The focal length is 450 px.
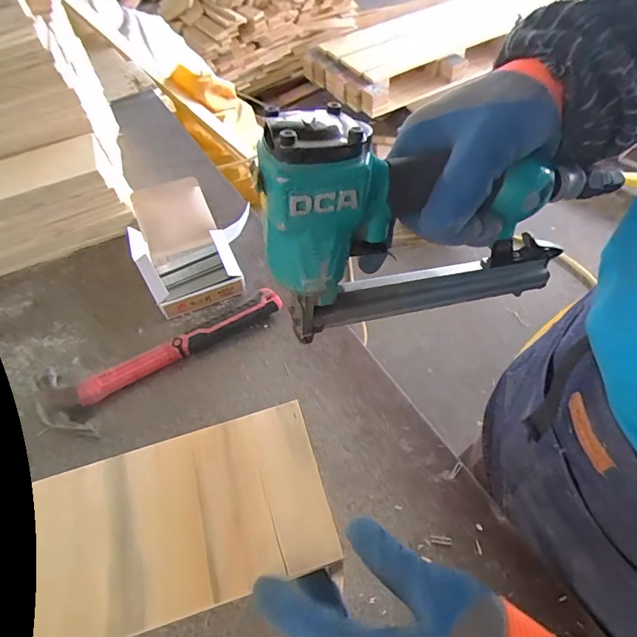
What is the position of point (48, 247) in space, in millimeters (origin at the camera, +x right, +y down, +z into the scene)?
(-450, -119, 752)

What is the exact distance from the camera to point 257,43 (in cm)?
229.8

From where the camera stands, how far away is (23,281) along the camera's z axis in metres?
0.746

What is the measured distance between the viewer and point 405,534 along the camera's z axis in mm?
461

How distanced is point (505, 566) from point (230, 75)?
7.980ft

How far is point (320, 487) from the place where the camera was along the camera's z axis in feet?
1.009

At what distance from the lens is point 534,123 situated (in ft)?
0.860

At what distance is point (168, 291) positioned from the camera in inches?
25.79

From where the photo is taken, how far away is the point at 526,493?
0.506 metres

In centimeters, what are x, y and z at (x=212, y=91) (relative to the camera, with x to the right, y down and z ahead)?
(-35.3, -75.7, 150.3)

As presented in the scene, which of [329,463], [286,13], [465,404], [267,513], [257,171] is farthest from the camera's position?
[286,13]

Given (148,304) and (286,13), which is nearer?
(148,304)

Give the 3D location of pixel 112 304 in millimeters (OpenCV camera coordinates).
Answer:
(-317, -22, 696)

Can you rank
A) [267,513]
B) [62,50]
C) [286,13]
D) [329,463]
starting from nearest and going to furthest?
[267,513]
[329,463]
[62,50]
[286,13]

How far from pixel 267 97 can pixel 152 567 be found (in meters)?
2.403

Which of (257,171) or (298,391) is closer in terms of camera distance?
(257,171)

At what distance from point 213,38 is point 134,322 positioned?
2.096 m

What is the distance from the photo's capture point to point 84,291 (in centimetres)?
71.7

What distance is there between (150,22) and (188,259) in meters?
1.541

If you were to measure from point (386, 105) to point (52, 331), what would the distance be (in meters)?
1.869

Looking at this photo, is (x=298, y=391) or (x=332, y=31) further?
(x=332, y=31)

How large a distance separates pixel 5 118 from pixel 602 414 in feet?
3.000

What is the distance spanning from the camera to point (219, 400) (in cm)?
56.6
